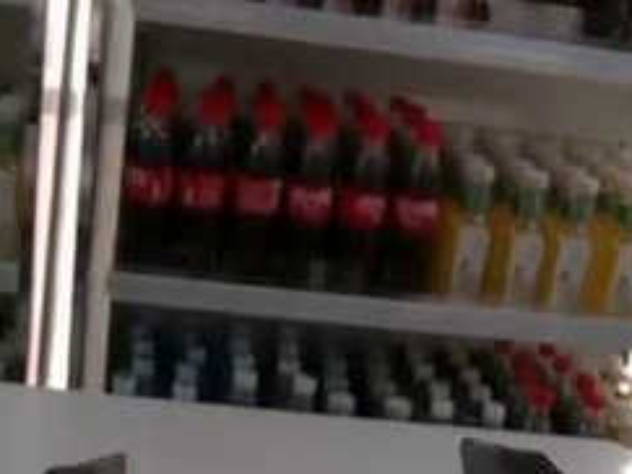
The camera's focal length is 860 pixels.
So how far away from us is point <609, 100> in this picture (meters)?
Answer:
1.520 m
So how far away from us is point <544, 332> in this picture (meters)?
Answer:
1.182 m
So how far away from us is point <331, 334> in this picture (meters)?
Answer:
1.403 m
So how far away from us is point <321, 100> in this picture (meters)?
Answer:
1.248 m
So how far away from us is point <250, 144> in this picture (meters)?
Answer:
1.137 m
So how far away from us is point <625, 58> in this picture (meters)?
Answer:
1.132 m
Estimate the distance that separates point <609, 100> and point <131, 235>. Report lengths in meters.
Answer:
0.879 m
Tell me the distance between the camera and point <131, 235>. Report lengths in meters.
Answer:
1.123 m
